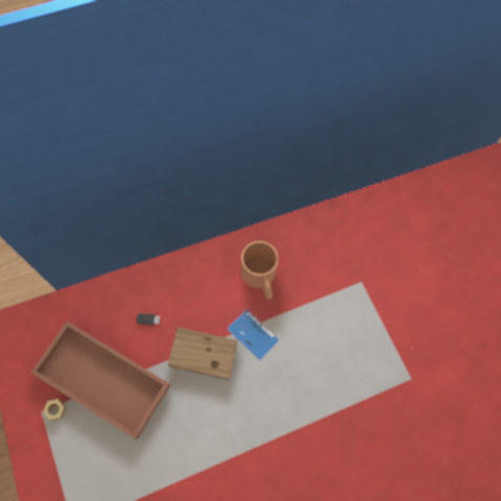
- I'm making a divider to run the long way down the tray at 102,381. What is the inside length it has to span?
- About 21.0cm
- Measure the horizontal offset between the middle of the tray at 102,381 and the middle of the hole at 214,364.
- About 20.6cm
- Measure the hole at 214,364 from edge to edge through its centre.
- About 1.5cm
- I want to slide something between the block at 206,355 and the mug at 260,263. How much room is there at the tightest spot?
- About 9.5cm
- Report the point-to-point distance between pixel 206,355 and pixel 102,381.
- About 19.5cm
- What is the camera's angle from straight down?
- About 21°
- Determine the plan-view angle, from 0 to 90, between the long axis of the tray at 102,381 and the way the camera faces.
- About 64°
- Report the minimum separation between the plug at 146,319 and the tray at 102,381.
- About 6.6cm
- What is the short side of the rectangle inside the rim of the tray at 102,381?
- About 9.5cm
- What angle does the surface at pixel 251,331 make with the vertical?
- About 90°
